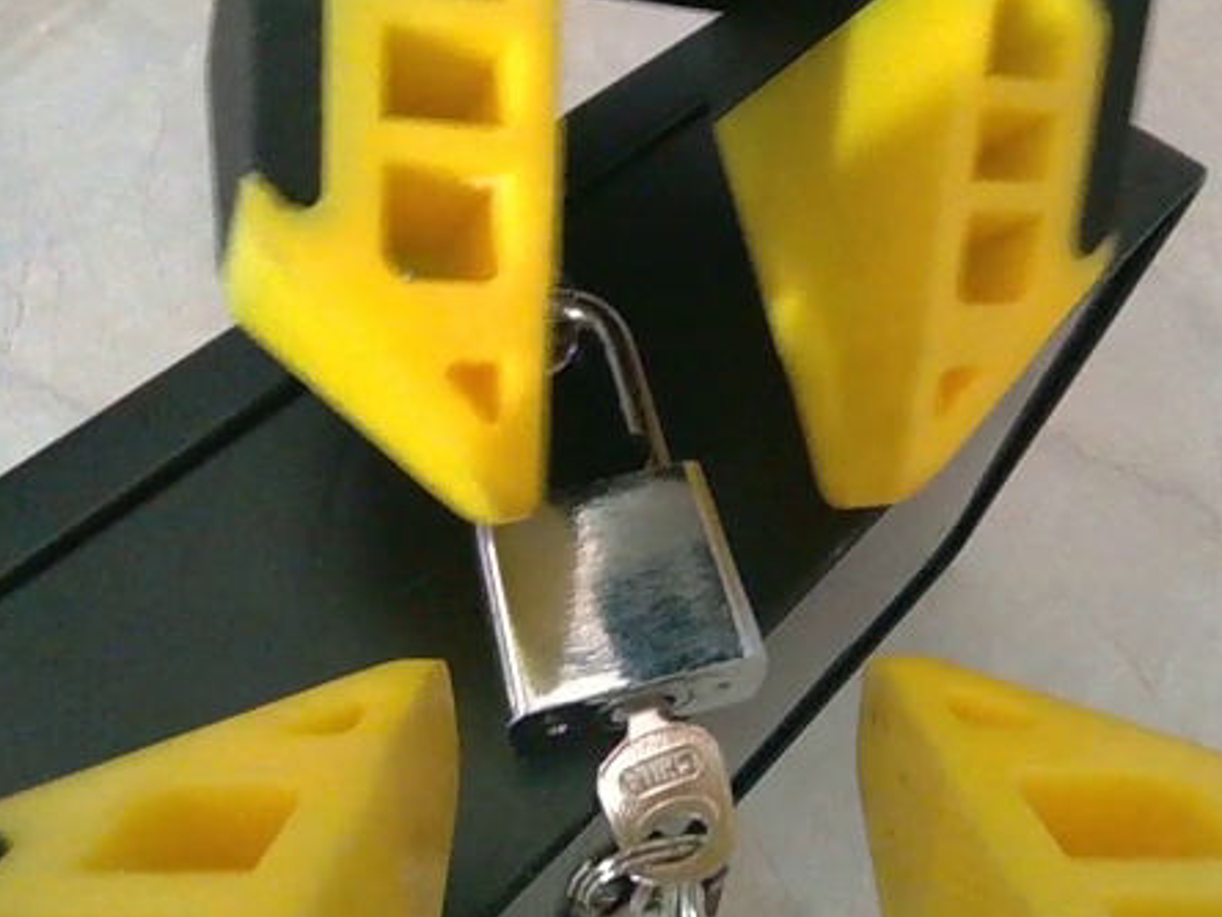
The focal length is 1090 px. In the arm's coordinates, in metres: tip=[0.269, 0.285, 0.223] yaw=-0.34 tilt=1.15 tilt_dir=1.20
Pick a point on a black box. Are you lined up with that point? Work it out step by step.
Black box: at (103, 527)
Where the gripper would land if lowered straight down: (644, 788)
Gap right in the image ~ -0.069 m
Gap up in the image ~ 0.035 m
Image right, in the arm's axes = (cos(yaw), sin(yaw)) = (cos(-0.34), sin(-0.34)) = (0.943, -0.333)
Image up, in the arm's axes = (-sin(yaw), cos(yaw)) = (0.333, 0.943)
Move = gap right * image right + gap up * image up = -0.069 * (0.943, -0.333) + 0.035 * (0.333, 0.943) = (-0.053, 0.056) m
New position = tip + move = (0.269, 0.285) + (-0.053, 0.056) = (0.216, 0.341) m
Distance to move = sqrt((-0.053)**2 + 0.056**2) = 0.077 m
Lined up (within 0.02 m)? 0.077 >= 0.02, so no
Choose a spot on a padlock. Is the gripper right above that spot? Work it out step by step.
Padlock: at (620, 596)
Where the gripper would land if lowered straight down: (644, 788)
Gap right in the image ~ -0.003 m
Gap up in the image ~ 0.018 m
Image right, in the arm's axes = (cos(yaw), sin(yaw)) = (cos(-0.34), sin(-0.34)) = (0.943, -0.333)
Image up, in the arm's axes = (-sin(yaw), cos(yaw)) = (0.333, 0.943)
Move = gap right * image right + gap up * image up = -0.003 * (0.943, -0.333) + 0.018 * (0.333, 0.943) = (0.003, 0.018) m
New position = tip + move = (0.269, 0.285) + (0.003, 0.018) = (0.272, 0.303) m
Distance to move = sqrt(0.003**2 + 0.018**2) = 0.018 m
Lined up (within 0.02 m)? 0.018 < 0.02, so yes
